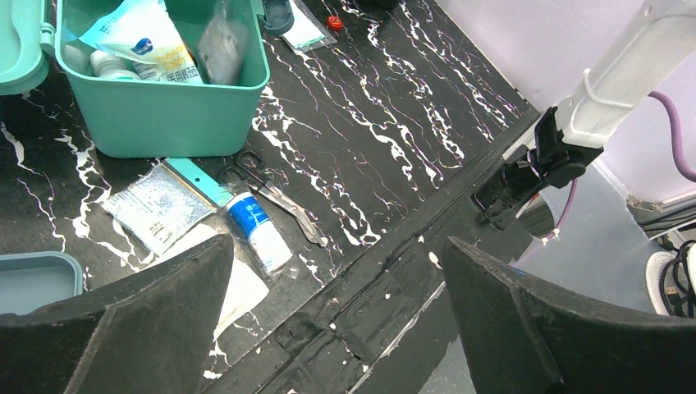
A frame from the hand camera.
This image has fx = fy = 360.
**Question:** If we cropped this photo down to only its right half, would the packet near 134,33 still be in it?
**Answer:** no

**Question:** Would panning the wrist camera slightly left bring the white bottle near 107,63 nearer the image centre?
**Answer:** yes

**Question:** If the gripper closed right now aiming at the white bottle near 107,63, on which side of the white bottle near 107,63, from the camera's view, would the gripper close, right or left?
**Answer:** right

